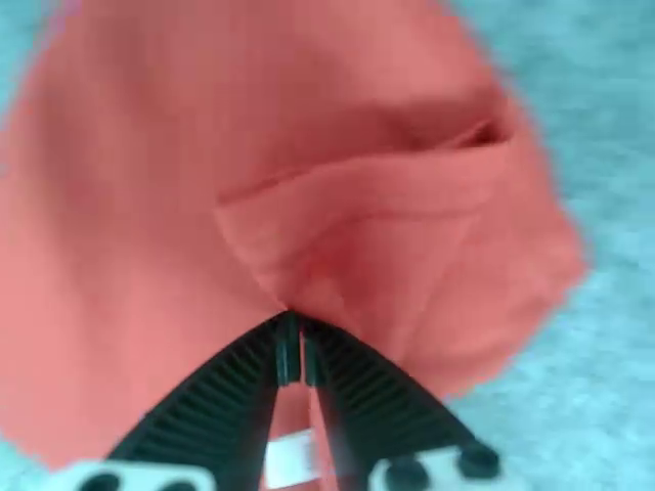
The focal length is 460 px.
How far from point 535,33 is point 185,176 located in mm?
100

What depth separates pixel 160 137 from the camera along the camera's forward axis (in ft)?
0.403

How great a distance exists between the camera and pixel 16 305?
0.142 metres

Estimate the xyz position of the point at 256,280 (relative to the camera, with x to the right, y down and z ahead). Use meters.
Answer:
(-0.020, 0.010, 0.135)

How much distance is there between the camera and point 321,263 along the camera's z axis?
0.132 meters

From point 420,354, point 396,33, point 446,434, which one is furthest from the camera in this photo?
point 420,354

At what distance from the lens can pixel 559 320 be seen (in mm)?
152

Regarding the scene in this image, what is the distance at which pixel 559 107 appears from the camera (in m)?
0.128

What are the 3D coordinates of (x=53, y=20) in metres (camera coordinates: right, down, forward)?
(-0.071, -0.059, 0.121)

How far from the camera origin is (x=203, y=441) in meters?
0.085

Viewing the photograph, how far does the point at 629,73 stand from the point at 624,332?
8.3 cm

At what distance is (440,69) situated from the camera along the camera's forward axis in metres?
0.114

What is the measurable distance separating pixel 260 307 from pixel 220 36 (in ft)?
0.245

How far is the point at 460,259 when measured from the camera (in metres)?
0.128

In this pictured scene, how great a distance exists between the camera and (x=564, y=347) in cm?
15.6

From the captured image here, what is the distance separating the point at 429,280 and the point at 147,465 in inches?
3.27

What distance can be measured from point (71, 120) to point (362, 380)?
0.327ft

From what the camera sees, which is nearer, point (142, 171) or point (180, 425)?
point (180, 425)

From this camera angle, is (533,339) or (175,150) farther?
(533,339)

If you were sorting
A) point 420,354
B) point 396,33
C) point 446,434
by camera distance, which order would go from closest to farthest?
1. point 446,434
2. point 396,33
3. point 420,354

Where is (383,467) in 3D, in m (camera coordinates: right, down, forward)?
(0.009, 0.036, 0.075)

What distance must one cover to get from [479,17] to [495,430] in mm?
137

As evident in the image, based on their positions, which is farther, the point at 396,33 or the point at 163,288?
the point at 163,288
